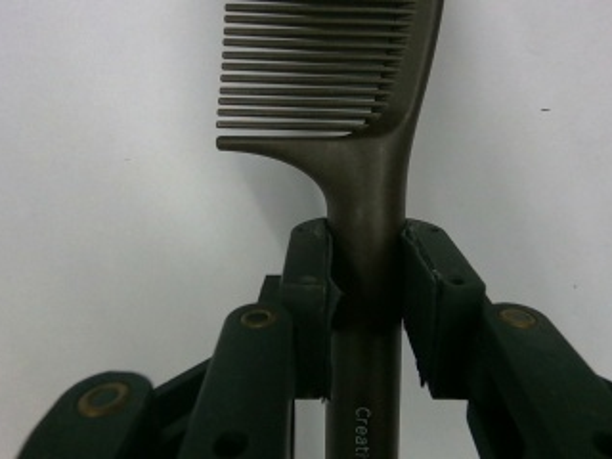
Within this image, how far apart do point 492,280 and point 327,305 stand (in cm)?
9.0

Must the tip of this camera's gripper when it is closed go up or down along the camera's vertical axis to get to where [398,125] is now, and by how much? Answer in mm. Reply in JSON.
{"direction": "up", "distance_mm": 28}

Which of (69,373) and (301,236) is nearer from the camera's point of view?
(301,236)

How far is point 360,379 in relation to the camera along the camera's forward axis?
8.4cm

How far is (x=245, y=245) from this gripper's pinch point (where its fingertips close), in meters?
0.04

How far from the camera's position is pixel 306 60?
0.08 m

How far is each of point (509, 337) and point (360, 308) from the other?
0.03 m

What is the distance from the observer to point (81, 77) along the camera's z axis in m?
0.13

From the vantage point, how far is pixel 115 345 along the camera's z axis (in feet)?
0.44

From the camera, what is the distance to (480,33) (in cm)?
13.3

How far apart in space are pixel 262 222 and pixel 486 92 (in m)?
0.09

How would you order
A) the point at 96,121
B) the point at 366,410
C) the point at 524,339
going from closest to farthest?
the point at 524,339, the point at 366,410, the point at 96,121

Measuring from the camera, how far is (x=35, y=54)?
12.6cm

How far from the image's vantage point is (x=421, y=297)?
7.7 centimetres

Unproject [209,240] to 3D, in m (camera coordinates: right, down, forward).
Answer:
(-0.030, 0.003, 0.132)

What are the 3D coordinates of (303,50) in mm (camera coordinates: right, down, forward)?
(0, -34, 80)

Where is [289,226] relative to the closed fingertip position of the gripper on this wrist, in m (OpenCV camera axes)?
(-0.020, -0.009, 0.022)

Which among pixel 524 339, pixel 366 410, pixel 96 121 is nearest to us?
pixel 524 339

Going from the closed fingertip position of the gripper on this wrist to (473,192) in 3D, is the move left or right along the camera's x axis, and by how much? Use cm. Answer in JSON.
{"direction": "right", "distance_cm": 4.1}

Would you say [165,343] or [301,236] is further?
[165,343]

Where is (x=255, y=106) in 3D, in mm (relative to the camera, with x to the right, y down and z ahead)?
(-10, -24, 81)

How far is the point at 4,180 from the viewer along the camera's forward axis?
0.419ft

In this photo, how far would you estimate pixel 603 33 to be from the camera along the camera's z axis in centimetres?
13.5

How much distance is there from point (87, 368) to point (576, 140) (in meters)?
0.18

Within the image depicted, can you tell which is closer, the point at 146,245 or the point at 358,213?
the point at 358,213
